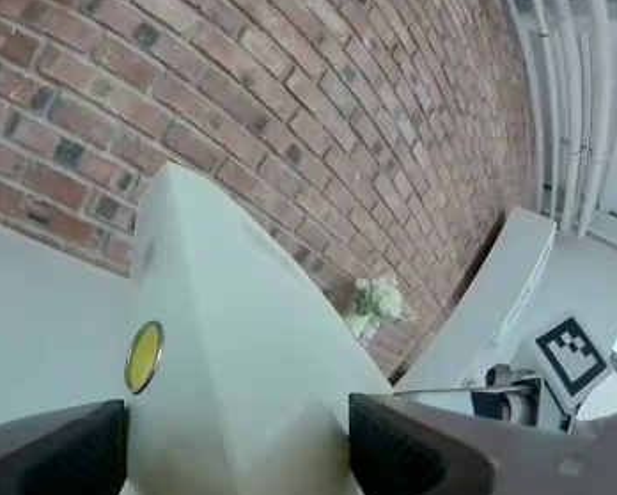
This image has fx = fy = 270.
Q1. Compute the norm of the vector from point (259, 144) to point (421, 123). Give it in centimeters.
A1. around 54.8 centimeters

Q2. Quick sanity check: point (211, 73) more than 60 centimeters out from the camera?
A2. no

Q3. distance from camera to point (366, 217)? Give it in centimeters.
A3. around 79.7 centimeters

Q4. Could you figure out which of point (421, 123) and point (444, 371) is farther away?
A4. point (444, 371)

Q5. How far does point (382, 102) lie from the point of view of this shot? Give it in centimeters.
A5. around 67.5 centimeters

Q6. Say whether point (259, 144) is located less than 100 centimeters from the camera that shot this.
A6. yes

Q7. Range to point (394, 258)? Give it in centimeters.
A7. around 97.1 centimeters

